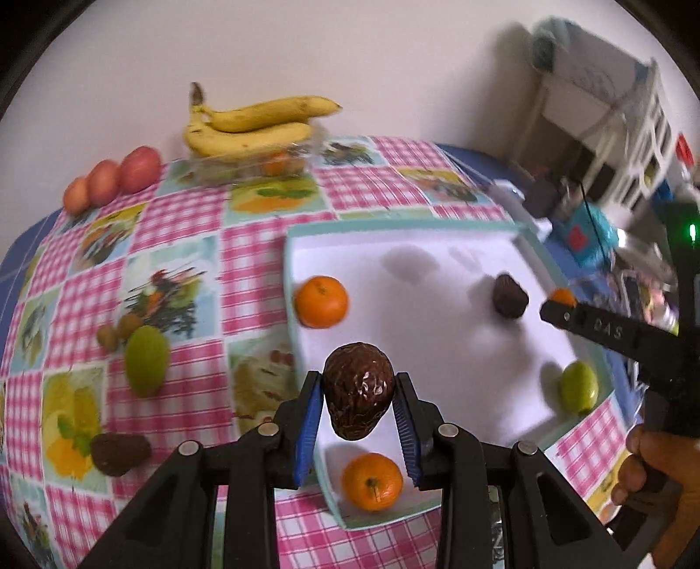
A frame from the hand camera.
**Question:** From this vantage point, how far off is the white tray at (x=438, y=263) (millimetres)?
**Answer:** 259

**Question:** How far off is the white tray at (x=438, y=263) from the dark brown avocado at (x=357, y=395) (millimetres)?
**Answer:** 195

**Question:** how far is it the spot at pixel (x=406, y=166) to the spot at pixel (x=250, y=374)
In millimetres, please.
**Answer:** 378

**Question:** How far from the spot at pixel (x=334, y=275) is the spot at pixel (x=524, y=420) (millimetres)?
**Answer:** 210

